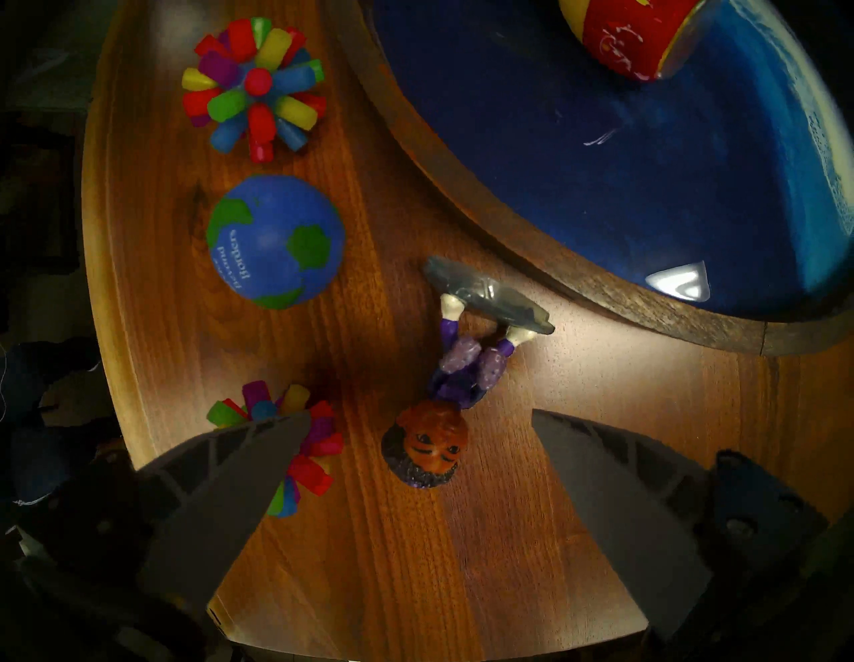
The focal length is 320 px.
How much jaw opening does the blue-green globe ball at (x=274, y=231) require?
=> ~6.0 centimetres
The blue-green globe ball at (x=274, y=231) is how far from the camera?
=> ~13.0 centimetres
